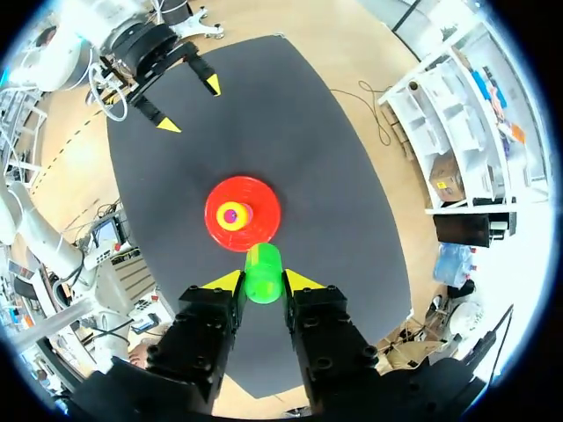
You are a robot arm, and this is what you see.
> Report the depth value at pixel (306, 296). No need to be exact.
8 cm.
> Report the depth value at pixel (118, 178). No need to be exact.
39 cm.
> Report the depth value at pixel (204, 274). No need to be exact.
41 cm.
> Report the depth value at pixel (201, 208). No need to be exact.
42 cm.
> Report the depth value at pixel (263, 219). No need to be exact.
41 cm.
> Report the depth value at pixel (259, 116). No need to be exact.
44 cm.
